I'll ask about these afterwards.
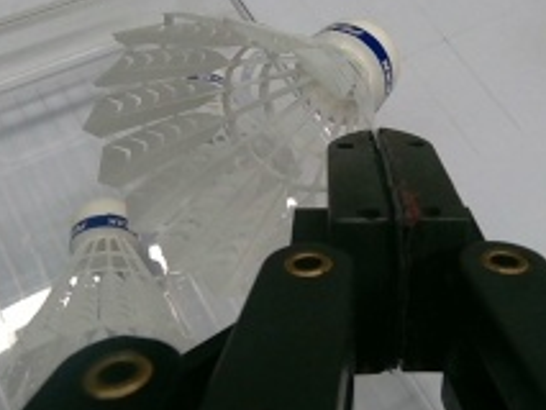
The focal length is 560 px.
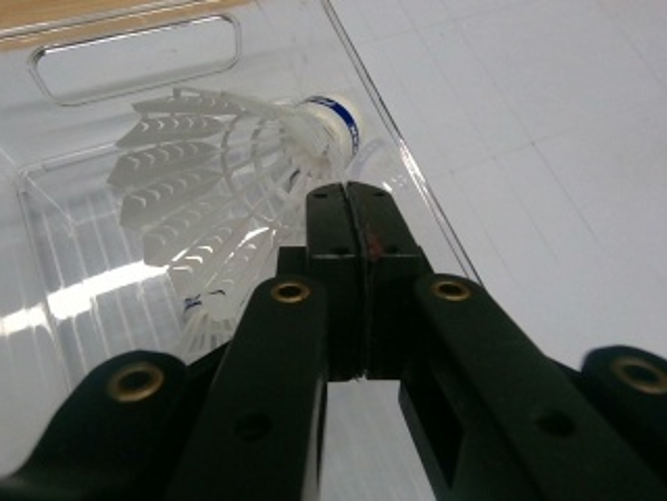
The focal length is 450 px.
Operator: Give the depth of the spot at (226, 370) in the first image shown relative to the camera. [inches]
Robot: 2.4
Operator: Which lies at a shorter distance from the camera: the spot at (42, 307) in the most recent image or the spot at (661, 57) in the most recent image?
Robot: spot at (42, 307) in the most recent image
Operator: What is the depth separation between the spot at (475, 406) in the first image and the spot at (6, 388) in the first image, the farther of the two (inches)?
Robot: 5.9
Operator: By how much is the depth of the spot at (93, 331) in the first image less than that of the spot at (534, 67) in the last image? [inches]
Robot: 4.9
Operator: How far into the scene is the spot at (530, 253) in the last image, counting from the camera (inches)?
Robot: 9.8
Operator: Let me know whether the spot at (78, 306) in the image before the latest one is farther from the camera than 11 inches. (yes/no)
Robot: No
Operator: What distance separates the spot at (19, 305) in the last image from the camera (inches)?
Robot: 7.6
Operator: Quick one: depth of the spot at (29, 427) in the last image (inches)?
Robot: 7.0
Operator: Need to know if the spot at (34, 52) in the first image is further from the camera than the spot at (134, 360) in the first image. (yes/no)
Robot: Yes
